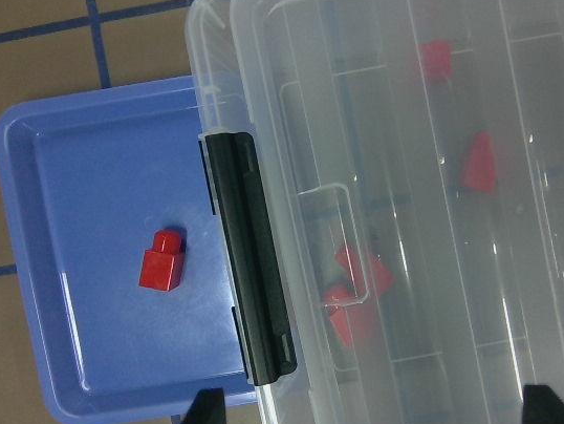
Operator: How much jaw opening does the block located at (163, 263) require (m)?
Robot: 0.038 m
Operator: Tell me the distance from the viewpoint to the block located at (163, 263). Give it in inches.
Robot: 19.0 in
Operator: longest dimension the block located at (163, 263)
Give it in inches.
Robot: 2.4 in
